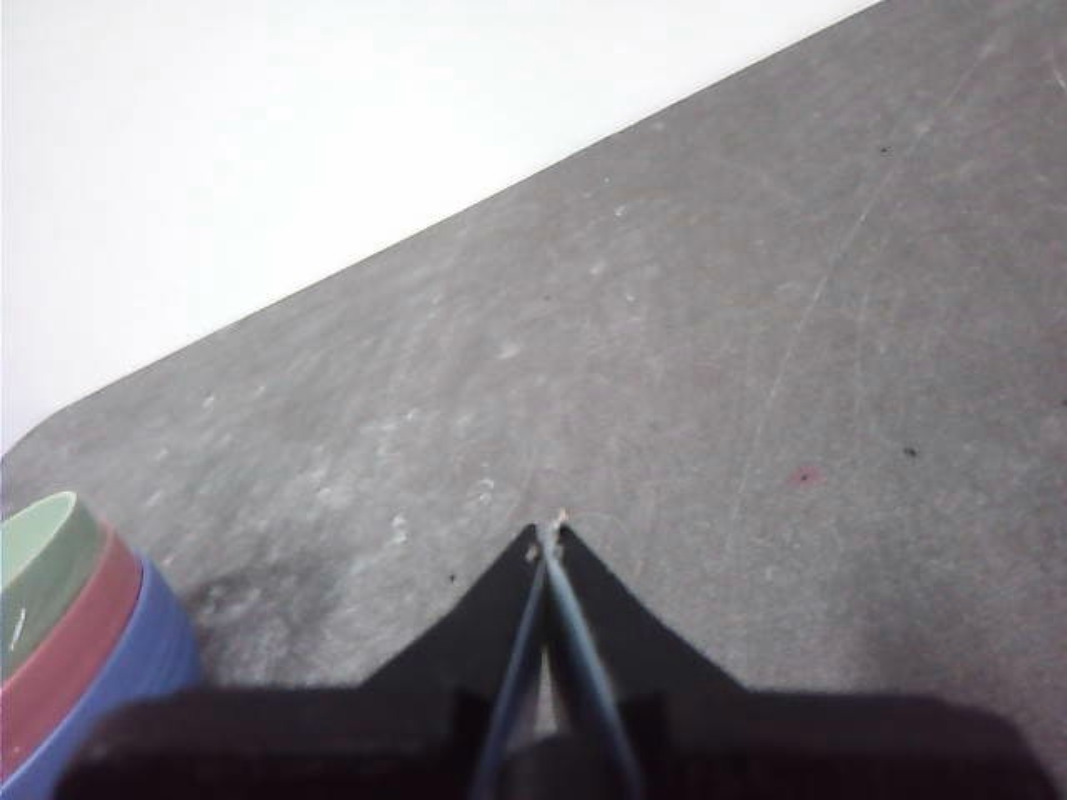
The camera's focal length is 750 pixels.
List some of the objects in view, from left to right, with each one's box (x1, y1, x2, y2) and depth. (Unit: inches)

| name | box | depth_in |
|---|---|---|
| green bowl | [0, 492, 103, 678] | 11.0 |
| blue bowl | [0, 557, 202, 800] | 12.2 |
| pink bowl | [0, 530, 142, 780] | 10.5 |

